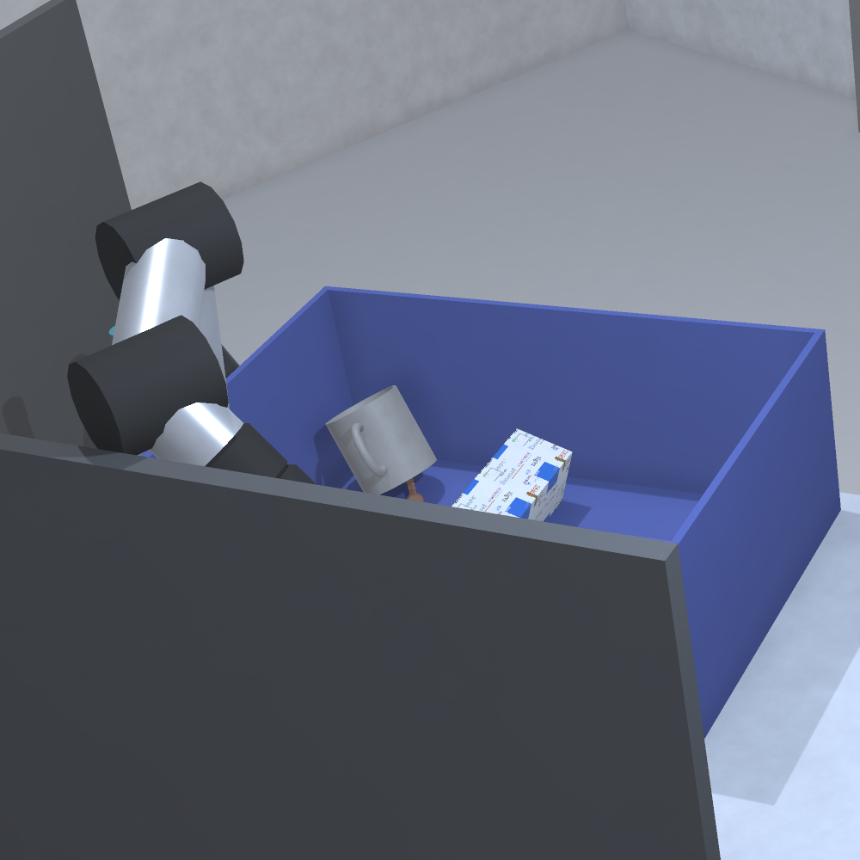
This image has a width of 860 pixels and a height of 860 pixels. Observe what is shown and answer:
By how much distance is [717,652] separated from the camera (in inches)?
78.39

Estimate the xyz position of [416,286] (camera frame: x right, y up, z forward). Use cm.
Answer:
(-3.0, 31.8, 472.3)

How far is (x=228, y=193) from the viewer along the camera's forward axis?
5.340 meters

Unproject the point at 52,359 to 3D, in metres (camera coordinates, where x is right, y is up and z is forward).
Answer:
(-0.451, 0.085, 2.540)

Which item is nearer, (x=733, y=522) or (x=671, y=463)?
(x=733, y=522)

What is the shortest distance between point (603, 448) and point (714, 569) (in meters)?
0.430

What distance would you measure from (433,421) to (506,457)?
182 mm

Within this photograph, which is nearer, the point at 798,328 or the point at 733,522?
the point at 733,522

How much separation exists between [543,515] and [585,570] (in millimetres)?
944

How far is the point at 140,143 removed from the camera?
5155mm

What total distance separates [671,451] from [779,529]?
9.77 inches

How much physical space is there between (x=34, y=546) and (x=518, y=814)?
434 mm

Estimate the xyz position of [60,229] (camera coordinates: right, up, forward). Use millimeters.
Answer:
(-438, 238, 2525)

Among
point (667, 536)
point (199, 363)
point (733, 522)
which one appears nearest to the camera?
point (199, 363)

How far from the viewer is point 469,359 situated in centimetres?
239.4

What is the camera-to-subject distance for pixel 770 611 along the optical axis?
2.110 m

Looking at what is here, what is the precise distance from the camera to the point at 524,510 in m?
2.246

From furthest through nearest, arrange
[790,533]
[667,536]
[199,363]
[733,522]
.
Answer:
[667,536] > [790,533] > [733,522] > [199,363]

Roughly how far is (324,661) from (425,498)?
2.884 ft

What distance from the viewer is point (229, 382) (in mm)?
2287

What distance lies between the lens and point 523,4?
5.651 metres

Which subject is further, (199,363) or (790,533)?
(790,533)

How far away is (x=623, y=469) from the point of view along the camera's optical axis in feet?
7.784
